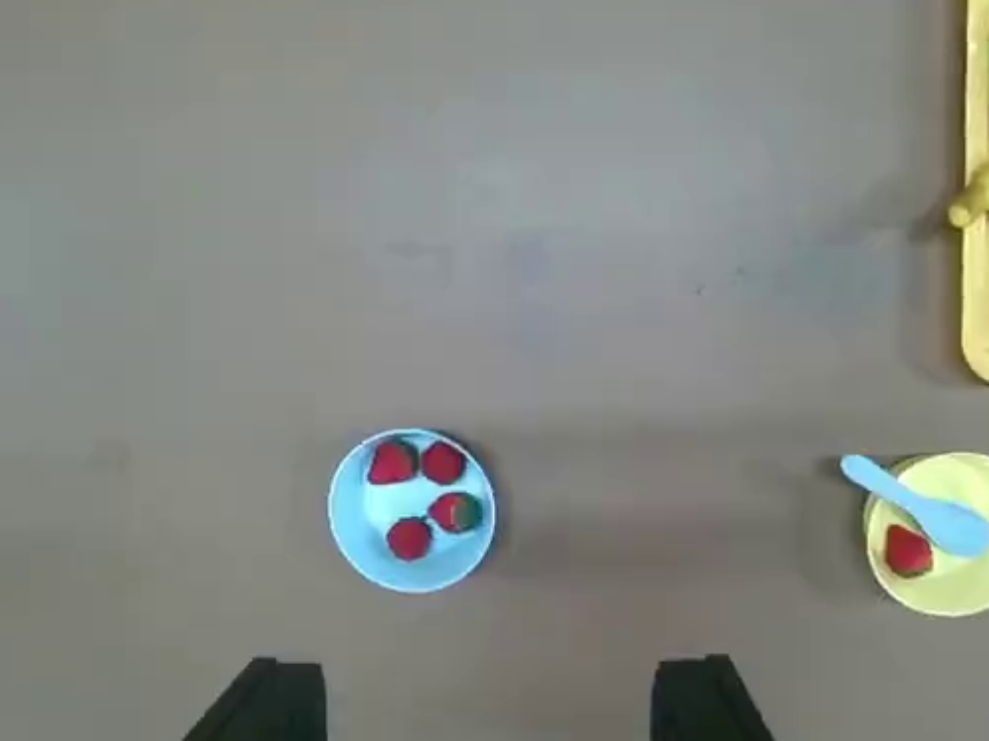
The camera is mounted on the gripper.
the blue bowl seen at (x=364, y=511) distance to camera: 575 mm
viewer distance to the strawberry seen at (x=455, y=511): 551 mm
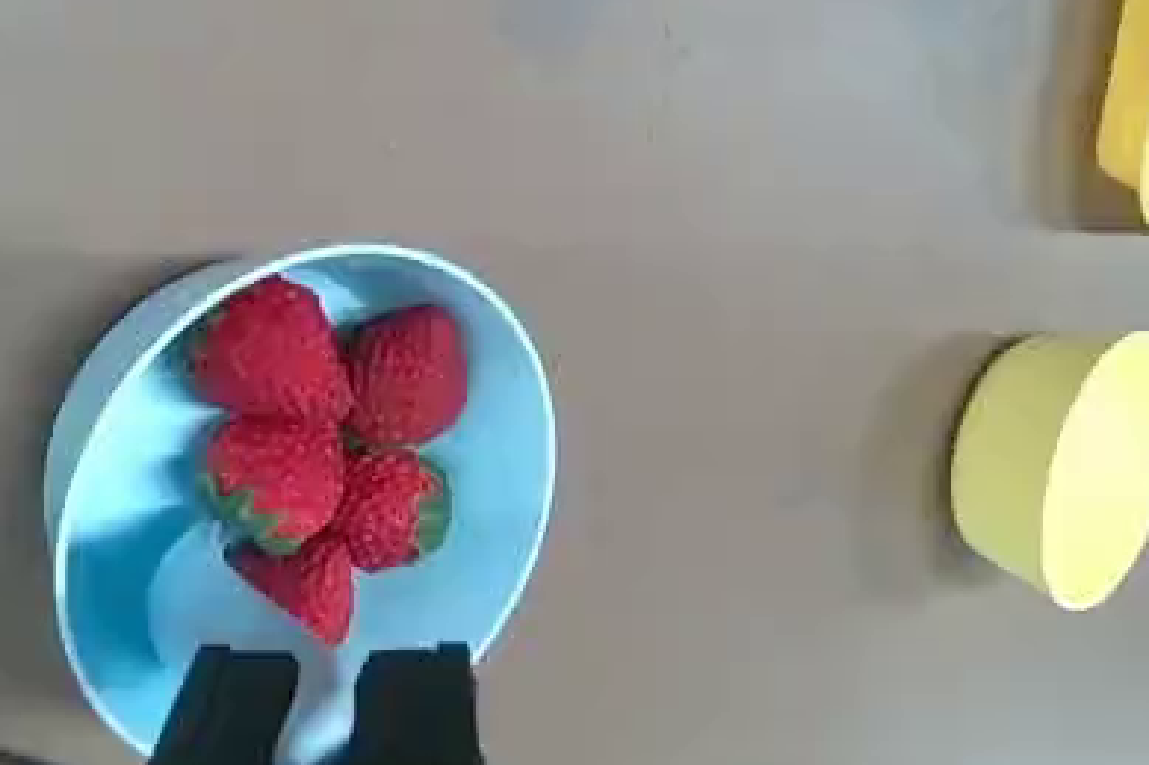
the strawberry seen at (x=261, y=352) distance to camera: 233 mm
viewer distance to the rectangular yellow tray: 462 mm
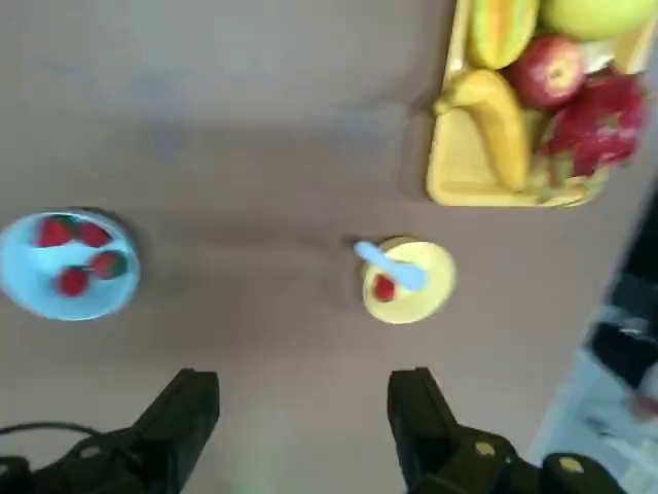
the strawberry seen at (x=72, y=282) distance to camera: 406 mm
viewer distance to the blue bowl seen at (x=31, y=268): 404 mm
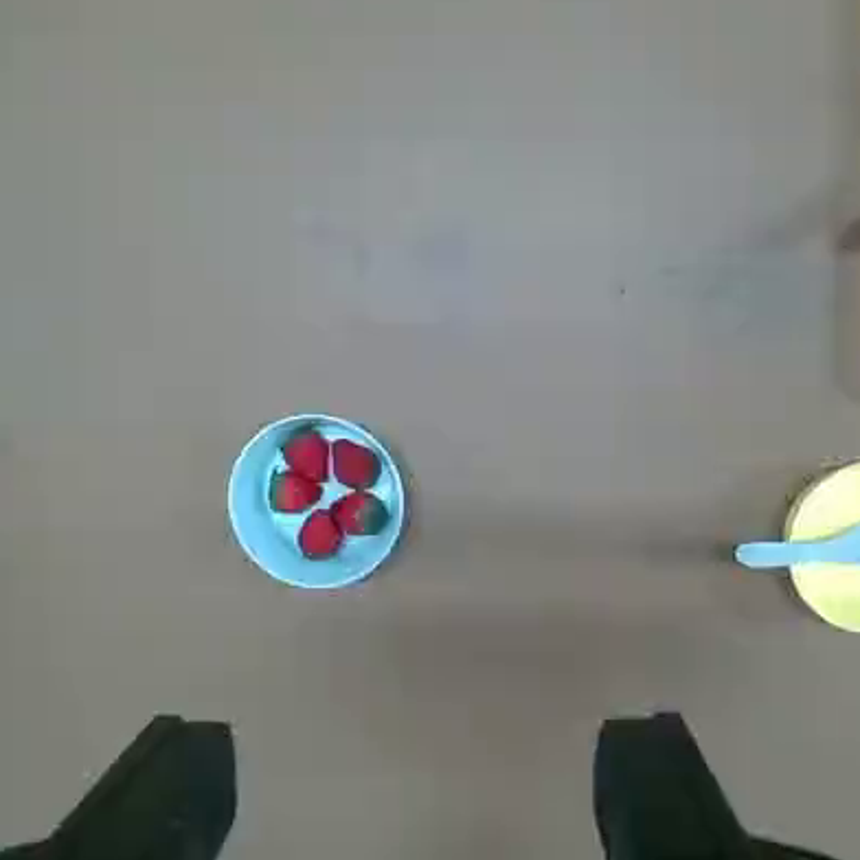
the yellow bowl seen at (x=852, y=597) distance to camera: 586 mm
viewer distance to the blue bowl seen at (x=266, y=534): 597 mm
